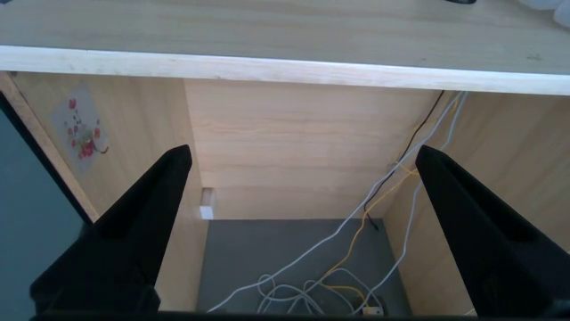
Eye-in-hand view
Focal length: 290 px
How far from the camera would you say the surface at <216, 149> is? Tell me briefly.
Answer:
90.4 cm, roughly.
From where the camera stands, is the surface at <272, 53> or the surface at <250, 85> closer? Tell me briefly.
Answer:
The surface at <272, 53>, by the look of it.
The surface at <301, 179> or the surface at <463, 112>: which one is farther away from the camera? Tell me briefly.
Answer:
The surface at <301, 179>, I'd say.
